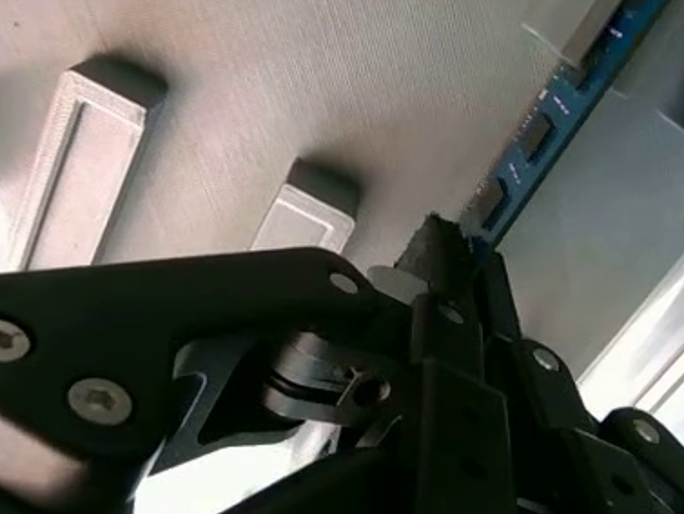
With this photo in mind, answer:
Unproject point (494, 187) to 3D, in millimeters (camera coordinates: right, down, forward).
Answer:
(32, -14, 150)

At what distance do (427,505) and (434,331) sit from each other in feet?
0.143

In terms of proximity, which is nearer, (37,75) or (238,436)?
(238,436)

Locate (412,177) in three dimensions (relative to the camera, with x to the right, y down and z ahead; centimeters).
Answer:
(1.6, -1.8, 16.3)

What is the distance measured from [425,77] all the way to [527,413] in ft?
0.248

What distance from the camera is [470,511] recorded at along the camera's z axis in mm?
76

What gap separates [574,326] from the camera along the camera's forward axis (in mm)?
177

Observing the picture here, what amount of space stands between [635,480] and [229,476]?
0.145 metres

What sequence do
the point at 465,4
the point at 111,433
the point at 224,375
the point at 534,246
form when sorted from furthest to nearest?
the point at 534,246 > the point at 465,4 > the point at 224,375 > the point at 111,433

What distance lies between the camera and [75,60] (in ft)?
0.519

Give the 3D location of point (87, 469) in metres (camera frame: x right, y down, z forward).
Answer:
(-0.025, 0.021, 0.071)

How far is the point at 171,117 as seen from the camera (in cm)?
16.1

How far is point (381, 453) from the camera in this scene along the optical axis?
9.0cm

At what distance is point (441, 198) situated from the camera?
0.164 m

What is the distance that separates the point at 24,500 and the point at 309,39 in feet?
0.353

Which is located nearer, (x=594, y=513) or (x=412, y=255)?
(x=594, y=513)

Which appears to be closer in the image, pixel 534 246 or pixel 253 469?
pixel 534 246

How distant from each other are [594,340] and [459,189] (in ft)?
0.179

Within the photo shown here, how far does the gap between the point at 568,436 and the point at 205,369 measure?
0.052 meters

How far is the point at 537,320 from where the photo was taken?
6.96 inches

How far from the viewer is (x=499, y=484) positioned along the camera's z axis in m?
0.083

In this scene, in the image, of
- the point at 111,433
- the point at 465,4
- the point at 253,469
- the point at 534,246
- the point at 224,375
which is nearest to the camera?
the point at 111,433

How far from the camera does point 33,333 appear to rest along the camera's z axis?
82 mm
